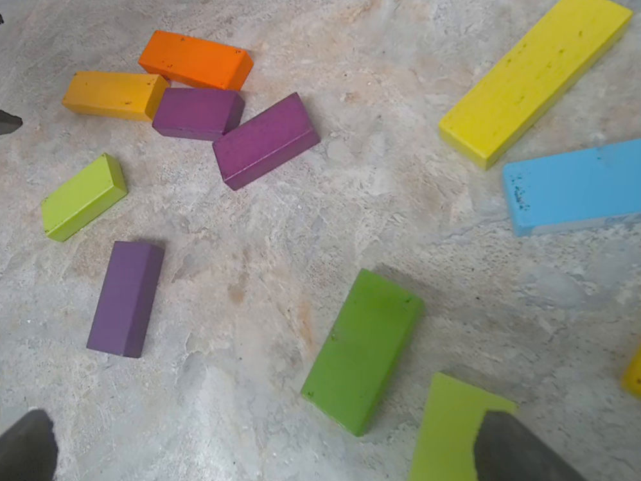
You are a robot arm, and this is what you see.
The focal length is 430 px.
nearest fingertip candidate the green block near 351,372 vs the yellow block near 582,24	the green block
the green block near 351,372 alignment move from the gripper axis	right by 4 cm / down by 7 cm
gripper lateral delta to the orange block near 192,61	left by 5 cm
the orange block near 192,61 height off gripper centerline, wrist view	up by 2 cm
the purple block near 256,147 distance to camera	26 cm
